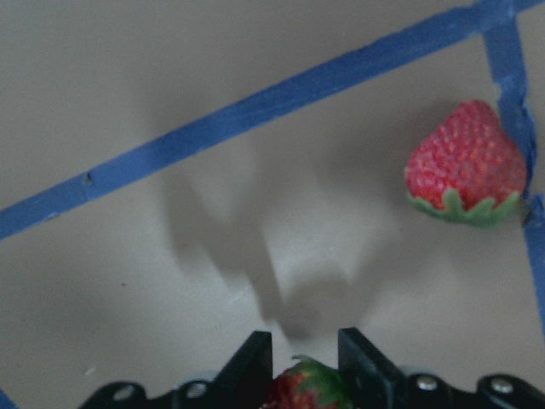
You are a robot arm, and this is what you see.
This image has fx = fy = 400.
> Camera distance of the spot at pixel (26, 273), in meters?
~0.153 m
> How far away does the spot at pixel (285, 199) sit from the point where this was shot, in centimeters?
~13.8 cm
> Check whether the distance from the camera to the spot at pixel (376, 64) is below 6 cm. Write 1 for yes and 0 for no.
0
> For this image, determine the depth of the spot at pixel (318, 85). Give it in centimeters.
~12.3 cm
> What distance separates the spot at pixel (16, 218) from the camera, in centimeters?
~14.4 cm
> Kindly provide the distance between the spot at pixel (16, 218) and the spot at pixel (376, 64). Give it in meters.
~0.136 m
